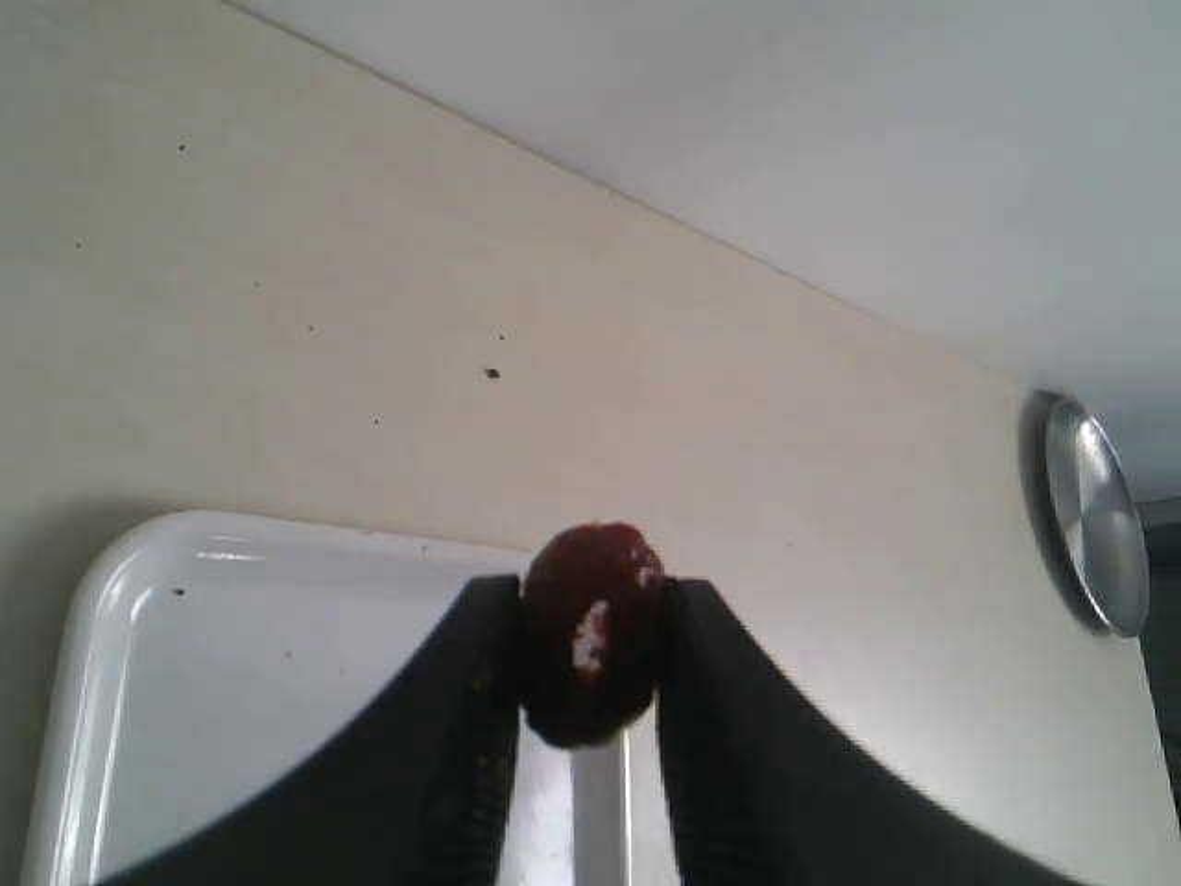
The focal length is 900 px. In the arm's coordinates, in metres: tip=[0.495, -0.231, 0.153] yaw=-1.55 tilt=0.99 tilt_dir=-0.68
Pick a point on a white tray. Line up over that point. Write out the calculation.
White tray: at (231, 637)
Going straight down, the gripper lands at: (130, 680)
Gap right in the picture ≈ 0.024 m
Gap up in the picture ≈ 0.012 m
Picture right, in the arm's axes = (cos(yaw), sin(yaw)) = (cos(-1.55), sin(-1.55)) = (0.021, -1.000)
Picture up, in the arm's axes = (-sin(yaw), cos(yaw)) = (1.000, 0.021)
Move = gap right * picture right + gap up * picture up = 0.024 * (0.021, -1.000) + 0.012 * (1.000, 0.021) = (0.013, -0.024) m
New position = tip + move = (0.495, -0.231) + (0.013, -0.024) = (0.508, -0.255) m
Distance to move = sqrt(0.013^2 + (-0.024)^2) = 0.027 m
Lined up to begin with (within 0.02 m)? 0.027 >= 0.02, so no
